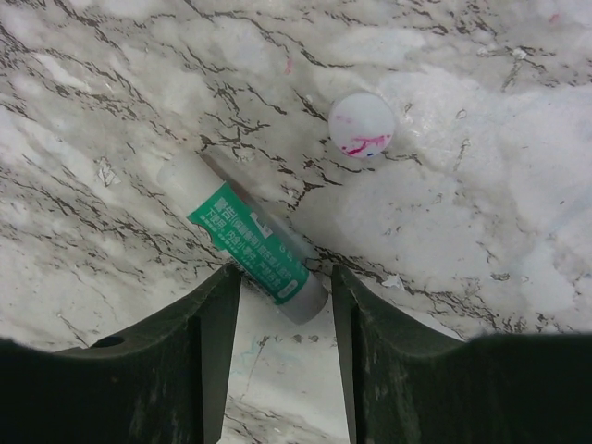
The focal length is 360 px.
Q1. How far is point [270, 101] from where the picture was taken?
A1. ~0.128 m

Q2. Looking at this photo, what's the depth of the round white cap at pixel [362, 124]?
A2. ~0.109 m

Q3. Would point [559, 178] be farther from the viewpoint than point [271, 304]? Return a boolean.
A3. false

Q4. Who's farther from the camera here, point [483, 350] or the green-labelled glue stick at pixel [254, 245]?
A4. the green-labelled glue stick at pixel [254, 245]

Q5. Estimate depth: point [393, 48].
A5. ~0.119 m

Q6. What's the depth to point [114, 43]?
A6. ~0.123 m

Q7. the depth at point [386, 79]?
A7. ~0.123 m

